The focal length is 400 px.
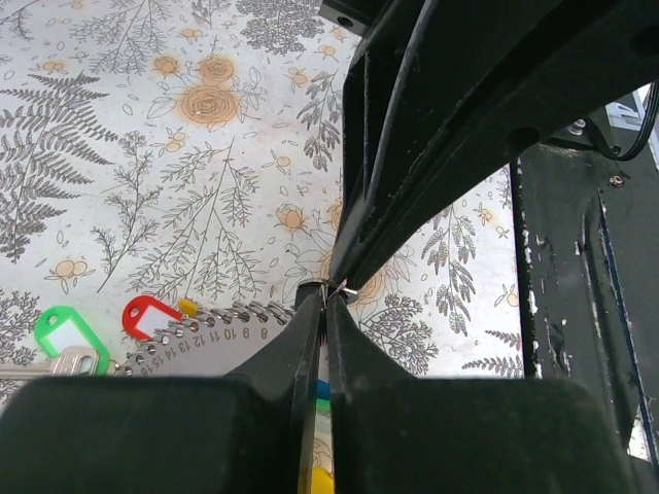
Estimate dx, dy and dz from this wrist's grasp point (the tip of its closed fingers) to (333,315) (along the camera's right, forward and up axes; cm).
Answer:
(0.4, -3.0, 0.0)

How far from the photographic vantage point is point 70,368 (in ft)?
0.641

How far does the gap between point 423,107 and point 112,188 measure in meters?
0.225

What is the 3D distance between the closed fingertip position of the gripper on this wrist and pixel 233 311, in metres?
0.038

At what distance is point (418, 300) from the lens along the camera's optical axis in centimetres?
24.2

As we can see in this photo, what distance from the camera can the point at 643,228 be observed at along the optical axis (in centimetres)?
28.5

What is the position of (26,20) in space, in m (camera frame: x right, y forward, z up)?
(-0.244, 0.318, 0.186)

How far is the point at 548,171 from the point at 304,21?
24.9 cm

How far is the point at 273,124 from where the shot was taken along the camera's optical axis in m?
0.296

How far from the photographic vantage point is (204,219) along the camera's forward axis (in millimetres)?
250

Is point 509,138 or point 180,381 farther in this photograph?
point 509,138

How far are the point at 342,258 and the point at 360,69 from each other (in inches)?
2.64

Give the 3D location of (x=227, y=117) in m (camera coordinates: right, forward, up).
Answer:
(-0.077, 0.294, 0.099)

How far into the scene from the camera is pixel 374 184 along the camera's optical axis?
115mm

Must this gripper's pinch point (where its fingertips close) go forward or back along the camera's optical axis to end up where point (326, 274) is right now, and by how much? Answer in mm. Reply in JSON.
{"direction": "forward", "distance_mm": 93}

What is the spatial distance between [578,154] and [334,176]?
19.9 cm

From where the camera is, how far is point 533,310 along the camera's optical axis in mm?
247

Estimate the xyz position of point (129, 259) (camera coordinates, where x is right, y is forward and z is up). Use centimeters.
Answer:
(-11.8, 23.1, -0.4)

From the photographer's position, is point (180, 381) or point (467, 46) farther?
point (467, 46)

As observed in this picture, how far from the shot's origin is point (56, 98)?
28.3cm

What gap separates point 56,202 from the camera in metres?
0.243

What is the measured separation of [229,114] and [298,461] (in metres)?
0.279

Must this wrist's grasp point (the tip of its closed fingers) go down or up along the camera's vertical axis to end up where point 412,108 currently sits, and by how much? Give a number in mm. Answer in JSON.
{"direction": "up", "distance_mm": 53}

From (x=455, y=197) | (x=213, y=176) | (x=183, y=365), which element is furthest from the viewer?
(x=213, y=176)

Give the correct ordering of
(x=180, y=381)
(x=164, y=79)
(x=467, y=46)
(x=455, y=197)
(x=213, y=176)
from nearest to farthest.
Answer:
1. (x=180, y=381)
2. (x=467, y=46)
3. (x=455, y=197)
4. (x=213, y=176)
5. (x=164, y=79)

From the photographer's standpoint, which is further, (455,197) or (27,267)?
(27,267)

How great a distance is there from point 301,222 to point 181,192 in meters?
0.080
